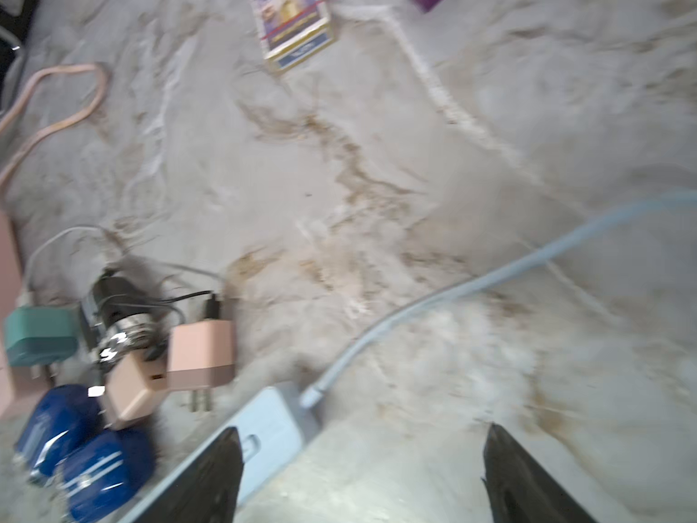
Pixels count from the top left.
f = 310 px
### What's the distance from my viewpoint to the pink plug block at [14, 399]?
279mm

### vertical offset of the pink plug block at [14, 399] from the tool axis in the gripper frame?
138mm down

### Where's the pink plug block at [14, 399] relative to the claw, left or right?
left

